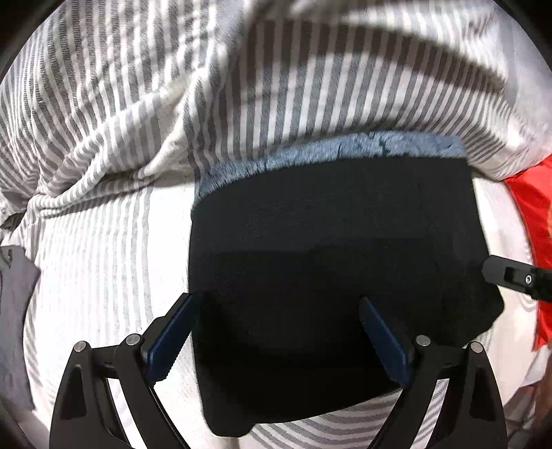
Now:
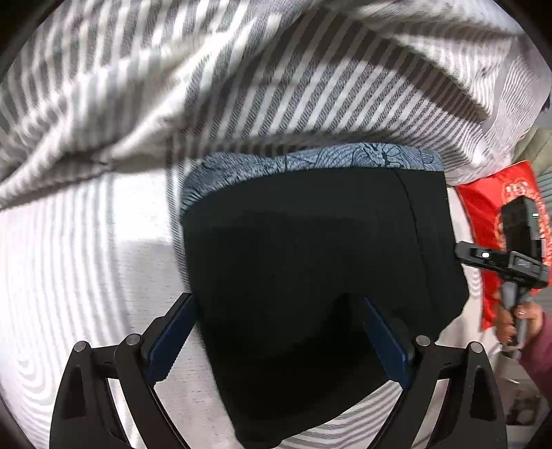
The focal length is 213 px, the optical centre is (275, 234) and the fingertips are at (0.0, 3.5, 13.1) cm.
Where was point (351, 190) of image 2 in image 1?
[345, 184]
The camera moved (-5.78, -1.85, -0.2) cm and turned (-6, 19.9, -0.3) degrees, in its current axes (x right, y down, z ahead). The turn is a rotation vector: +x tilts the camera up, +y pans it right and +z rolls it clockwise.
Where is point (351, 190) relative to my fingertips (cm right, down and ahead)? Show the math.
Same point in image 1: (345, 184)
Lens distortion: small
Corrected for the turn = (345, 184) rotated by (6, -19.9, 0.3) degrees = (270, 163)
Parallax in x = 270 - 351 = -81 px
Pixels from centre = 270 - 275 = -5 px
Depth = (focal length × move right - pixels from centre × move ahead) / parallax = (213 × (-5.78) - (-5) × (-0.2)) / (-81) = (-1231.14 - 1) / (-81) = -1232.14 / (-81) = 15.2 cm
Right of the camera ≈ 5.8 cm
Down from the camera ≈ -3.3 cm
From the fingertips = (right, down, depth) - fingertips = (5.8, -3.3, 15.2) - (0.0, 3.5, 13.1) = (5.8, -6.8, 2.1) cm
Between the fingers? no
